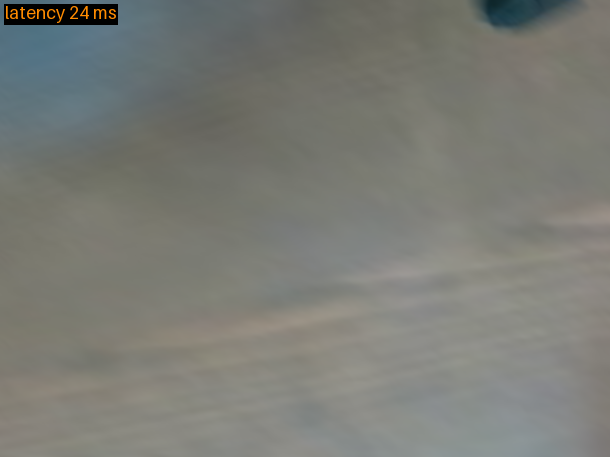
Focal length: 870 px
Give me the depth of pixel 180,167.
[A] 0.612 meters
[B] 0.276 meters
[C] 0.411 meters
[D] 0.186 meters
B
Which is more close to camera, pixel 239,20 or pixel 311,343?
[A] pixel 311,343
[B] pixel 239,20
B
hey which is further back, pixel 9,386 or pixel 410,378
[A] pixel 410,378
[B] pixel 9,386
A
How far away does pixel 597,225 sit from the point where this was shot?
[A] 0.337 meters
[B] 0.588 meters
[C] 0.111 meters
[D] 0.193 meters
A
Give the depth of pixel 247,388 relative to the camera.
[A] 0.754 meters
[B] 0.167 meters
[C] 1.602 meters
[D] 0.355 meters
D
